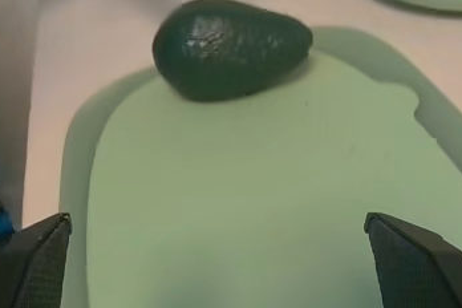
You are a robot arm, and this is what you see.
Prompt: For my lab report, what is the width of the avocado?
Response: 83 millimeters

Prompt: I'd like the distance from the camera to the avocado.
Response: 306 millimeters

